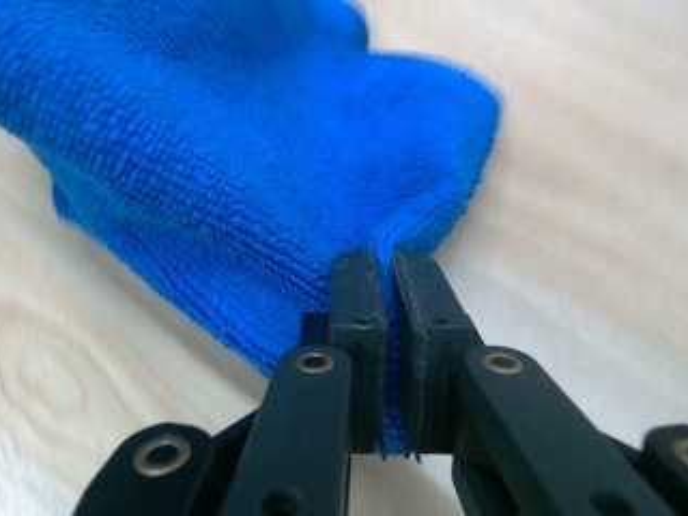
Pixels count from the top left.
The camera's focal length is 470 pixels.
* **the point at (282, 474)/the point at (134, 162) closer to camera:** the point at (282, 474)
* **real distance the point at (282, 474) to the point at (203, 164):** 6 centimeters
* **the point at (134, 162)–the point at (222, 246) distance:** 2 centimeters
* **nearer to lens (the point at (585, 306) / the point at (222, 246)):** the point at (222, 246)
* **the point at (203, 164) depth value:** 9 centimeters
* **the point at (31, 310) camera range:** 14 centimeters
